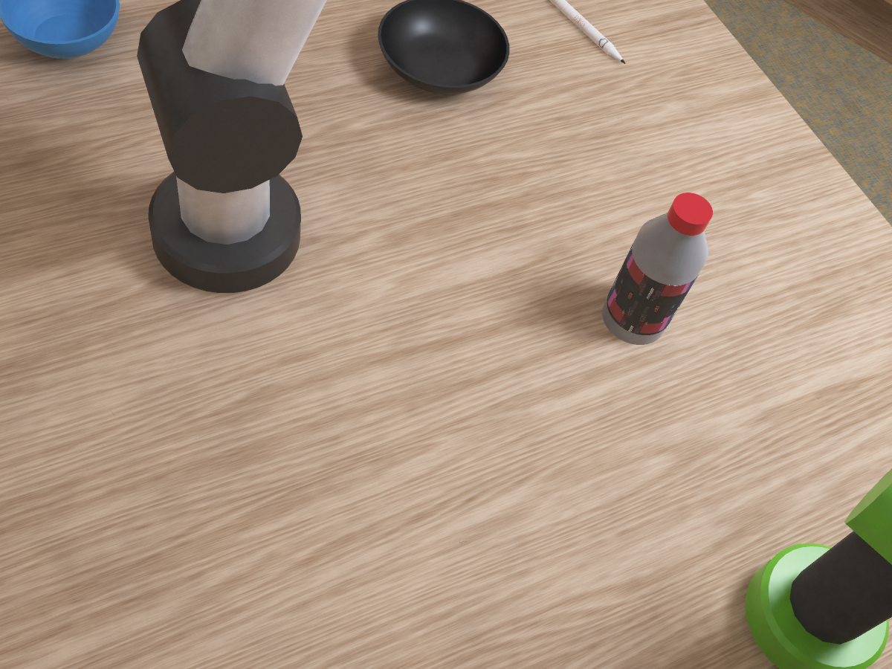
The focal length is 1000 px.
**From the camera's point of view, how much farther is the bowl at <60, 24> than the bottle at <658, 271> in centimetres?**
17.7 cm

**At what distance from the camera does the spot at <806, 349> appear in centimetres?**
85.8 cm

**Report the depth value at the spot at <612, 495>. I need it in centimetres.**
75.5 cm

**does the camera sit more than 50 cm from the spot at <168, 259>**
yep

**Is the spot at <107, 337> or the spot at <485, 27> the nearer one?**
the spot at <107, 337>

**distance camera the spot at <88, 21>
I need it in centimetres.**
93.9 cm

